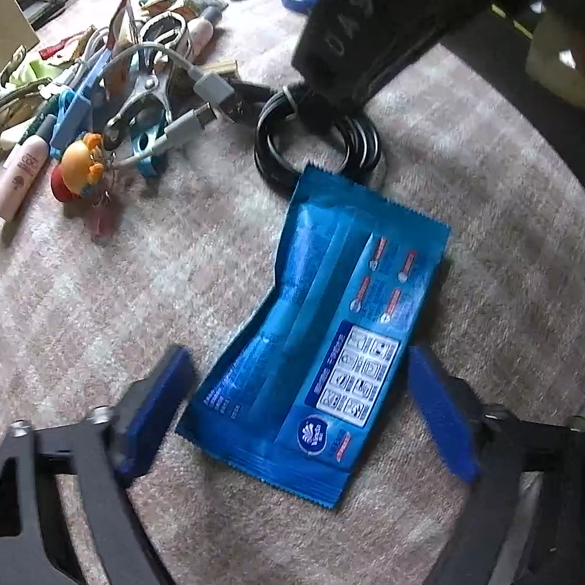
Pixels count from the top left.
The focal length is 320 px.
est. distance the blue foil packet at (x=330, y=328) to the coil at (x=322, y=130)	9.1 cm.
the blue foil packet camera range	10.8 cm.
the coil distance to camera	14.3 cm.
